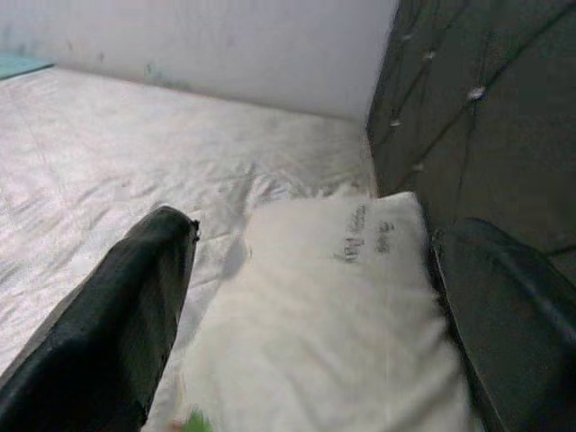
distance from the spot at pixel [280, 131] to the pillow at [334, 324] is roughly 35.2 inches
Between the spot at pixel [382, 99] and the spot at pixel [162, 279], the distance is 44.4 inches.
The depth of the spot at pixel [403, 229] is 21.5 inches.
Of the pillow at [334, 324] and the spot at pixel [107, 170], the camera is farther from the spot at pixel [107, 170].
